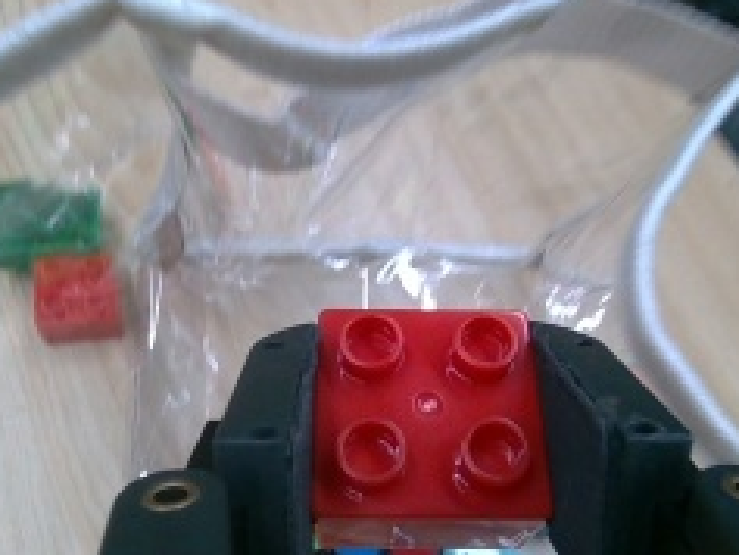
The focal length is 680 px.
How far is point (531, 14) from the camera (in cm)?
14.5
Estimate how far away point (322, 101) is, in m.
0.165
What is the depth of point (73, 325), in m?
0.272
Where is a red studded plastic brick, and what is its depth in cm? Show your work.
Pixel: (76, 285)
Opposite edges: (74, 258), (79, 339)
Size in pixels = sqrt((79 - 74)**2 + (339 - 258)**2) = 81 px
Actual size ~ 3.4 cm
Depth = focal length * actual size / size in pixels = 680 * 3.4 / 81 = 28.5 cm
